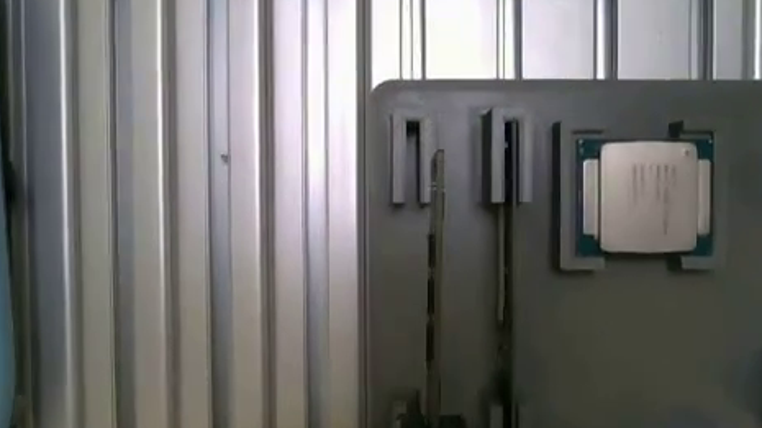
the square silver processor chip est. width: 1.5 inches
